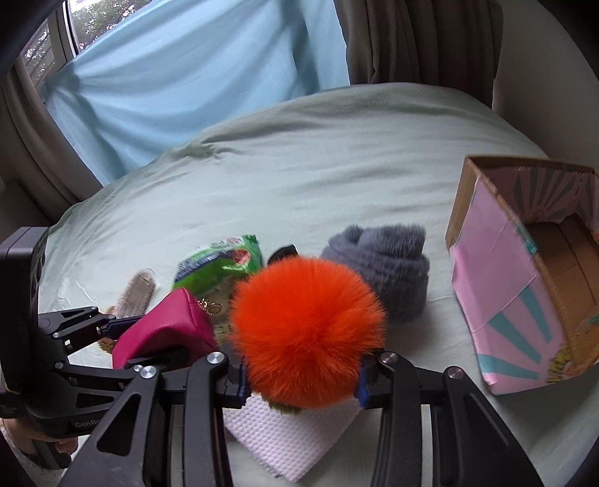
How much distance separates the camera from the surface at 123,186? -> I'd estimate 52.2 cm.
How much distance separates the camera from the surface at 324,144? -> I'd estimate 36.1 cm.
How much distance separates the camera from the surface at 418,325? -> I'd estimate 16.5 cm.
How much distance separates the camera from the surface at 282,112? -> I'd estimate 42.7 cm.
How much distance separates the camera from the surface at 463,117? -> I'd estimate 34.7 cm.
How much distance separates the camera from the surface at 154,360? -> I'd estimate 12.2 cm.
